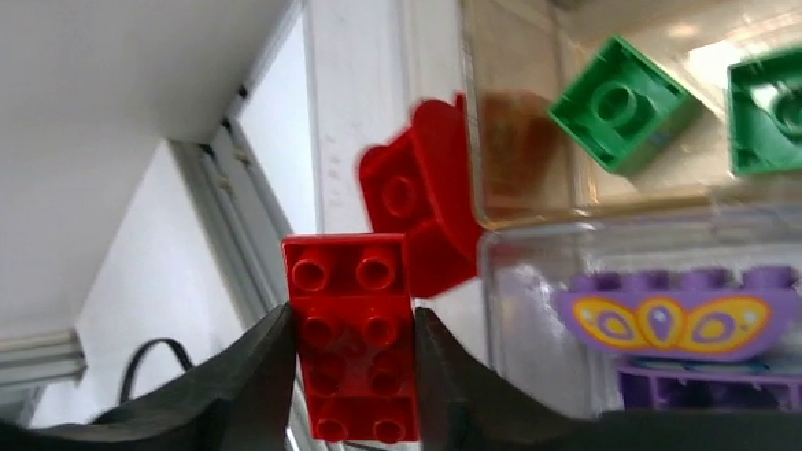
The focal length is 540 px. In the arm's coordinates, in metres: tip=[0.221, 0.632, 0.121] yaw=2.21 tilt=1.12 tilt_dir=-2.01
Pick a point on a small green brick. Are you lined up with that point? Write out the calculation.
Small green brick: at (764, 96)
Going straight down, the gripper lands at: (354, 318)
Offset right in the image ≈ 0.085 m
Offset up in the image ≈ 0.060 m
Image right, in the arm's axes = (cos(yaw), sin(yaw)) = (cos(2.21), sin(2.21)) = (-0.597, 0.803)
Image up, in the arm's axes = (-sin(yaw), cos(yaw)) = (-0.803, -0.597)
Move = offset right × image right + offset up × image up = 0.085 × (-0.597, 0.803) + 0.060 × (-0.803, -0.597) = (-0.099, 0.032) m
New position = tip + move = (0.221, 0.632) + (-0.099, 0.032) = (0.122, 0.664) m
Length of the move = √((-0.099)² + 0.032²) = 0.104 m
Lined up (within 0.02 m)? 0.104 ≥ 0.02, so no
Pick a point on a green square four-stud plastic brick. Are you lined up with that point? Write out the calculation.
Green square four-stud plastic brick: at (624, 108)
Going straight down, the gripper lands at: (354, 318)
Offset right in the image ≈ 0.050 m
Offset up in the image ≈ 0.064 m
Image right, in the arm's axes = (cos(yaw), sin(yaw)) = (cos(2.21), sin(2.21)) = (-0.597, 0.803)
Image up, in the arm's axes = (-sin(yaw), cos(yaw)) = (-0.803, -0.597)
Move = offset right × image right + offset up × image up = 0.050 × (-0.597, 0.803) + 0.064 × (-0.803, -0.597) = (-0.081, 0.002) m
New position = tip + move = (0.221, 0.632) + (-0.081, 0.002) = (0.140, 0.634) m
Length of the move = √((-0.081)² + 0.002²) = 0.081 m
Lined up (within 0.02 m)? 0.081 ≥ 0.02, so no
